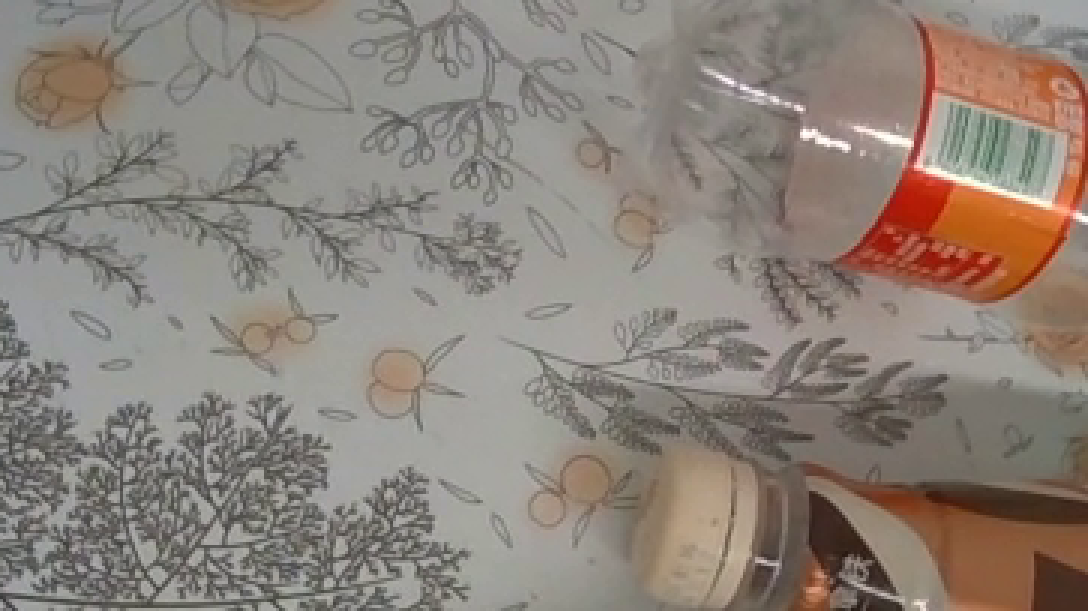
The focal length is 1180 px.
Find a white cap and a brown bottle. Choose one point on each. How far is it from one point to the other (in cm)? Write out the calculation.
White cap: at (699, 525), depth ≈ 23.4 cm
Brown bottle: at (1032, 600), depth ≈ 23.0 cm
Offset across the image ≈ 6.6 cm
Depth offset = 23.4 − 23.0 = 0.4 cm
Distance = √(offset across the image² + depth offset²) = √(6.6² + 0.4²) = 6.6 cm
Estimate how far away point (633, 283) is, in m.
0.276
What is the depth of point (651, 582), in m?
0.239
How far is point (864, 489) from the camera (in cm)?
24.4
